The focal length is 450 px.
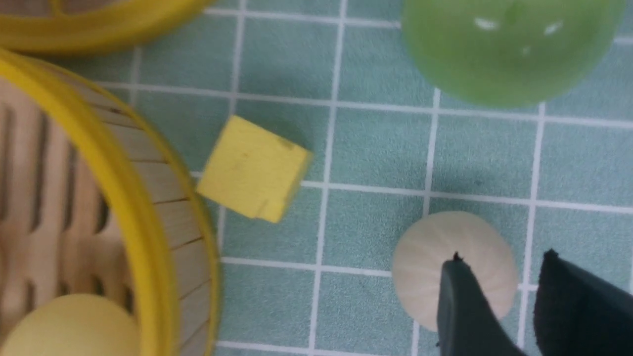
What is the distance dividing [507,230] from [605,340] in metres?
0.129

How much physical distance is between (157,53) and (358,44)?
9.6 centimetres

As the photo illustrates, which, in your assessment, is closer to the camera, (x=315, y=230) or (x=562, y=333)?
(x=562, y=333)

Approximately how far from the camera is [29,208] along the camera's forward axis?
0.626 ft

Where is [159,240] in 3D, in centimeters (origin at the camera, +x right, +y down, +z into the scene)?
(-5.8, 1.9, 15.8)

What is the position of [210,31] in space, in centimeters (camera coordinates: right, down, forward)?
(-5.5, -7.4, 21.5)

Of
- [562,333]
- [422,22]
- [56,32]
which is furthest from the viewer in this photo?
[56,32]

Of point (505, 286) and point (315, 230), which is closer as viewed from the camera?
point (505, 286)

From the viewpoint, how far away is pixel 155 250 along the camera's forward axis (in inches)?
6.07

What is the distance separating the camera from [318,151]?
0.697 feet

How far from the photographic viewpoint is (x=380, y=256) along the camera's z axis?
21.1 centimetres

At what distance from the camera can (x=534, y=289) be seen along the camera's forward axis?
0.208 metres

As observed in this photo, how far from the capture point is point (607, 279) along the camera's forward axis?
0.206 meters

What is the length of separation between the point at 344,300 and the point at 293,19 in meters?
0.135

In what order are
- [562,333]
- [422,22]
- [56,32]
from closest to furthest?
[562,333] → [422,22] → [56,32]

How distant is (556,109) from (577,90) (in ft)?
0.041

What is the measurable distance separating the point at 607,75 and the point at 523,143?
48mm

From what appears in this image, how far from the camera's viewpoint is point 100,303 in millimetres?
177

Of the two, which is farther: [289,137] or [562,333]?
[289,137]

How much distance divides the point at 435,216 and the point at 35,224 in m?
0.169

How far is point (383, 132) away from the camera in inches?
8.29

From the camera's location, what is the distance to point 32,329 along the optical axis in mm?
173

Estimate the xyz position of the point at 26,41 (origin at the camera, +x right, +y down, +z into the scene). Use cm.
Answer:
(-13.4, -6.5, 20.1)
